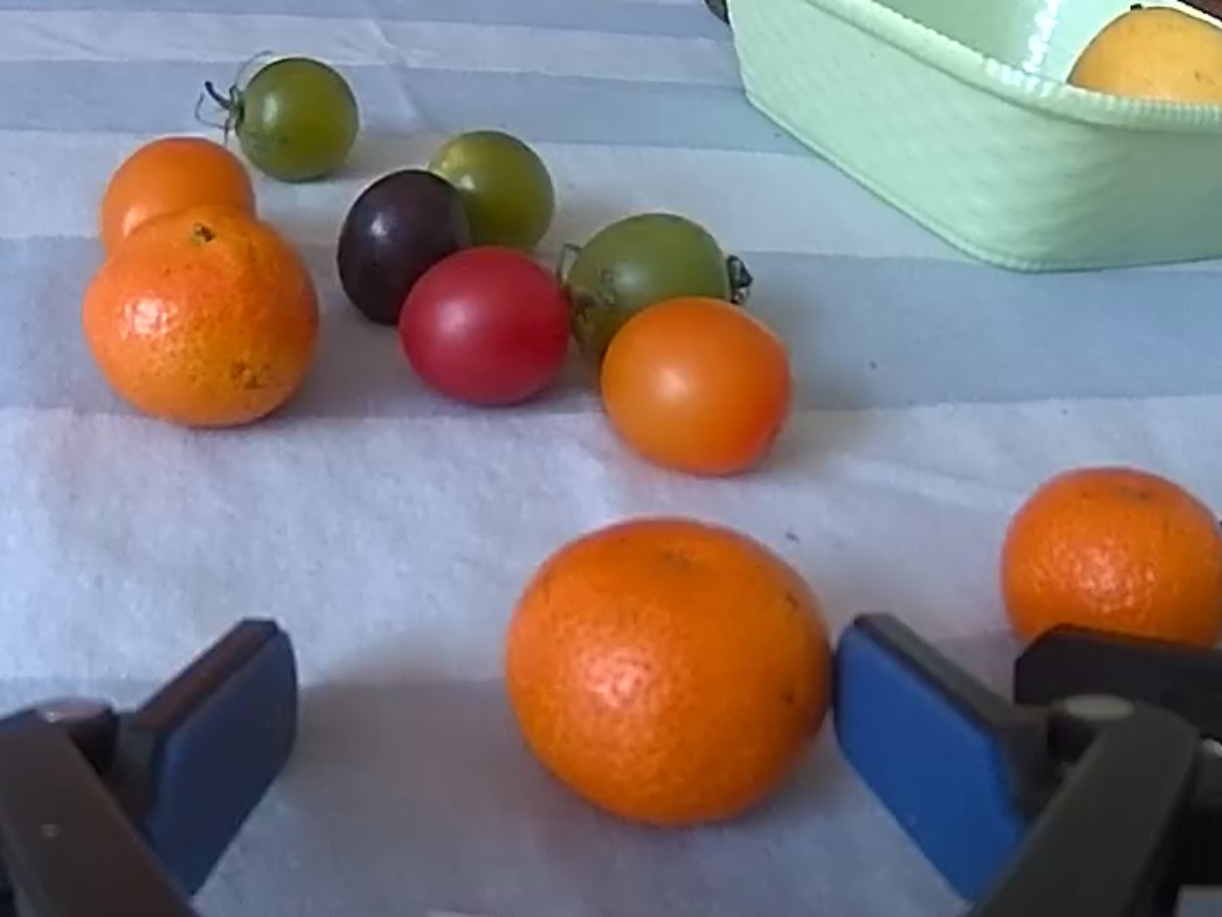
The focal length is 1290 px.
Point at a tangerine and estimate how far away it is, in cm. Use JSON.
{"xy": [670, 650], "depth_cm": 14.4}
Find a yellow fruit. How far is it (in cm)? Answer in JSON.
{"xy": [1159, 49], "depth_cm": 31.8}
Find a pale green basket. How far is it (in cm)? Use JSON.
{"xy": [910, 49], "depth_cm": 29.5}
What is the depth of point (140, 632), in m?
0.169
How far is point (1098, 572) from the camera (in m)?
0.177
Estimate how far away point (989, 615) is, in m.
0.199
